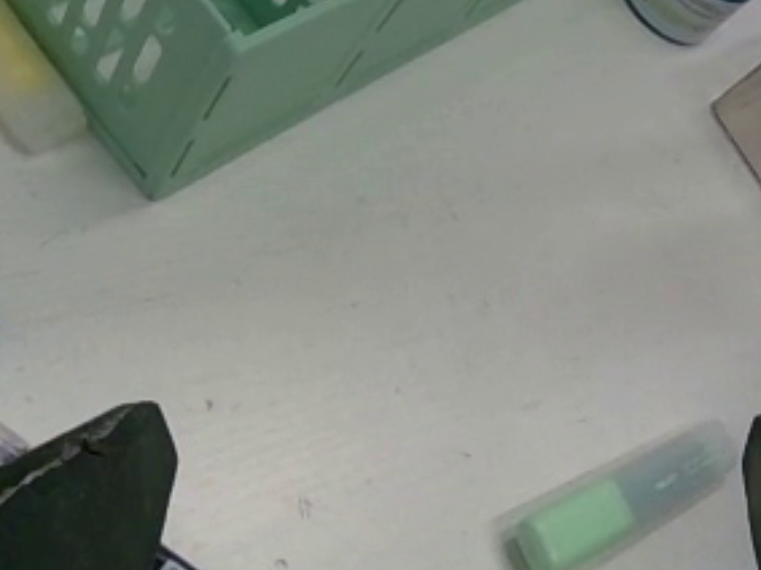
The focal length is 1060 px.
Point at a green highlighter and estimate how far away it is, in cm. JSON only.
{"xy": [568, 531], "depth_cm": 37.2}
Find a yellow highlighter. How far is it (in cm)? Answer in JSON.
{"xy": [17, 82], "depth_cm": 33.8}
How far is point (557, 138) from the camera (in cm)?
47.4
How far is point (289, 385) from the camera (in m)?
0.356
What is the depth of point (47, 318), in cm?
32.2
